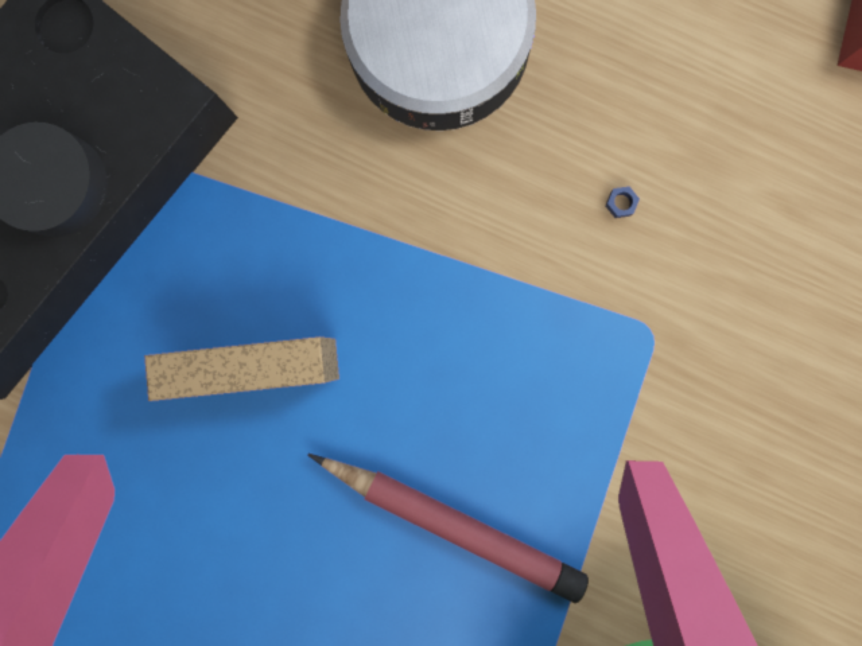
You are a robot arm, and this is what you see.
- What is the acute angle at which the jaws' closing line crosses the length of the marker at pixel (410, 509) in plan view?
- 25°
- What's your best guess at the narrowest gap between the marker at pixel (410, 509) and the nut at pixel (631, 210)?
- 15.3 cm
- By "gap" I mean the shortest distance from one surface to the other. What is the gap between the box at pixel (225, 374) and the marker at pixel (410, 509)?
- 3.2 cm
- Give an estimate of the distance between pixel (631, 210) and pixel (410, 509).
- 16.8 cm
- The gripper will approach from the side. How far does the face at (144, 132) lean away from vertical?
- 90°
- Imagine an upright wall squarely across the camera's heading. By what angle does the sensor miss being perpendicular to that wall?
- 3°
